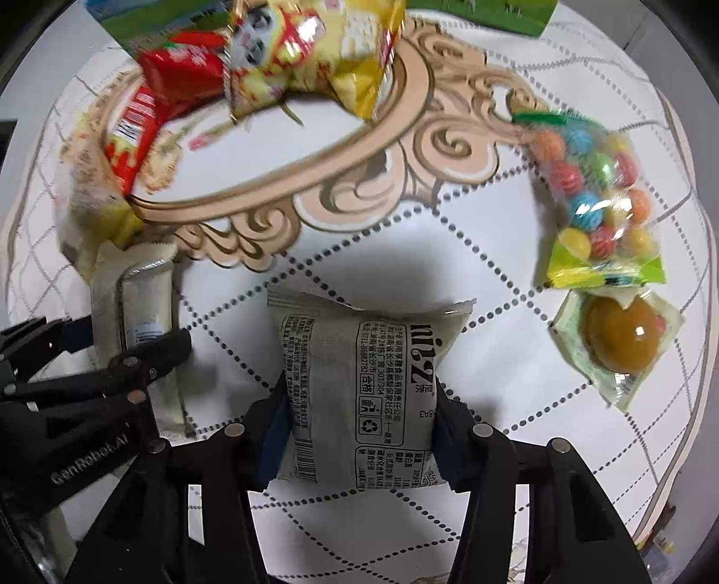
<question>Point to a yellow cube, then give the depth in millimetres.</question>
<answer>I'd need a view that shows the yellow cube, and this one doesn't.</answer>
<question>At which pixel can you see the patterned tablecloth, and how far away, in millimetres?</question>
<answer>x=472, y=251, 112 millimetres</answer>
<question>How far does point x=361, y=148 lie from the point of view of this shot? Tell me briefly.</question>
<answer>The camera is 111 millimetres from point x=361, y=148.</answer>
